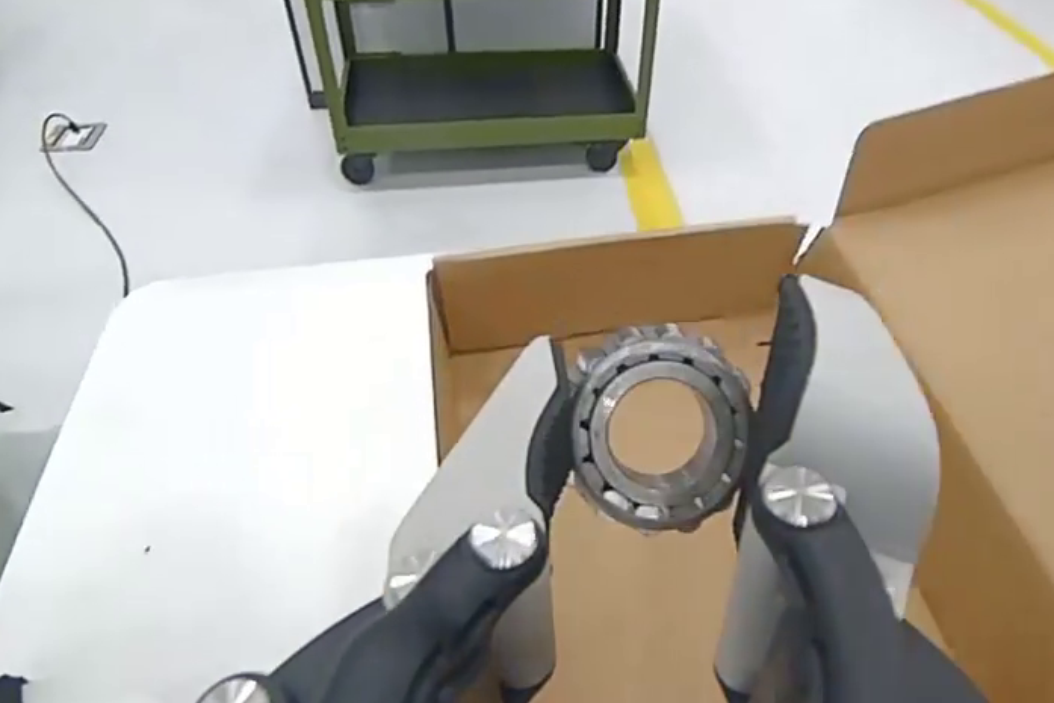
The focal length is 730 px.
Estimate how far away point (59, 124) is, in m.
1.67
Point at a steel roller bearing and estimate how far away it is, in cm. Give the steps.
Pixel: (655, 501)
Endpoints: (661, 325), (661, 529)
Size in pixels = 529 − 325 = 204 px
Real size ≈ 3.4 cm
Distance = focal length × real size / size in pixels = 730 × 3.4 / 204 = 12.2 cm
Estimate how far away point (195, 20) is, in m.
2.06
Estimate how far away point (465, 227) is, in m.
1.45
